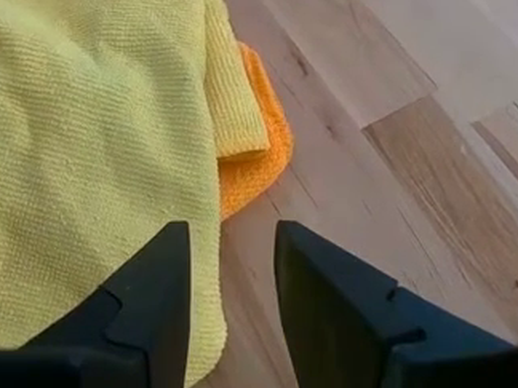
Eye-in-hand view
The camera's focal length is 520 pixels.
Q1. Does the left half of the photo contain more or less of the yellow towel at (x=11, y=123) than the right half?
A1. more

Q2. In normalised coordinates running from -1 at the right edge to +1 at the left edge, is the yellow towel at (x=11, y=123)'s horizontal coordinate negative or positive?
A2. positive

